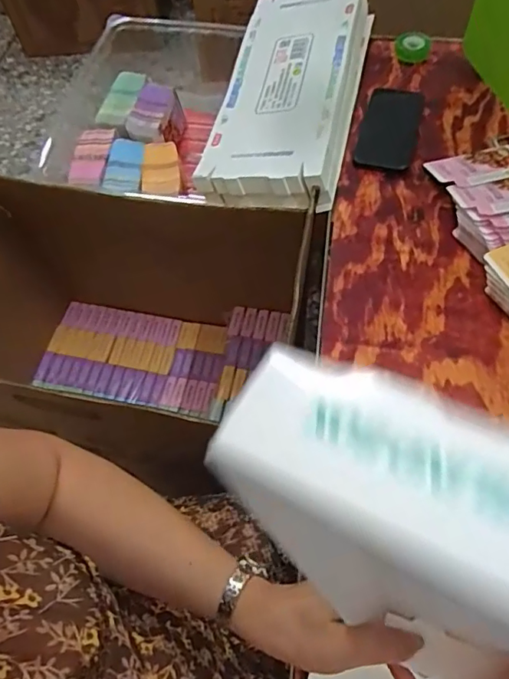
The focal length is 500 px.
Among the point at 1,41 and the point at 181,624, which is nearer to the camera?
the point at 181,624

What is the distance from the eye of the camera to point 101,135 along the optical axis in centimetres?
86.9

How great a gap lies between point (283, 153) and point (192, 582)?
542mm

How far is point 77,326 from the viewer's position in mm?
1108

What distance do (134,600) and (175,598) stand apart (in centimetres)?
6.5

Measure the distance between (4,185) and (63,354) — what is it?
17.47 inches

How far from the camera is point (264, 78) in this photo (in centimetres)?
77.2

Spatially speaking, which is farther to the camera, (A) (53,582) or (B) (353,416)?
(A) (53,582)

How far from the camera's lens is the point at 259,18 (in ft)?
2.767

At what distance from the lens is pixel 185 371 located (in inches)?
41.23

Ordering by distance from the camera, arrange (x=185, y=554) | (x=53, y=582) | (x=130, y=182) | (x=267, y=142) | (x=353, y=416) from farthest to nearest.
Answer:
(x=130, y=182), (x=267, y=142), (x=185, y=554), (x=53, y=582), (x=353, y=416)

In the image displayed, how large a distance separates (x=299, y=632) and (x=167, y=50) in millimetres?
1741

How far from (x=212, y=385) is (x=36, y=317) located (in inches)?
14.20

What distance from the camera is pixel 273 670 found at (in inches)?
19.35

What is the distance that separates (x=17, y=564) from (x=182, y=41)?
1.692 metres

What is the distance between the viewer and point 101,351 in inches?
42.83

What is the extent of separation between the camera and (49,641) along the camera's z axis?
0.754 feet

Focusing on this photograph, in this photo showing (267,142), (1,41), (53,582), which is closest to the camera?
(53,582)

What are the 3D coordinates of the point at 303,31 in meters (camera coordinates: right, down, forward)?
(0.078, -0.483, 0.789)

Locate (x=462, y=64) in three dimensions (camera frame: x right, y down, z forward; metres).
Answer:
(0.332, -0.438, 0.801)

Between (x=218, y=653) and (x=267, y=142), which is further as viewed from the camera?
(x=267, y=142)

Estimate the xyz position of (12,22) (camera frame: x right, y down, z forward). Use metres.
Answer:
(-1.034, -1.356, 2.150)
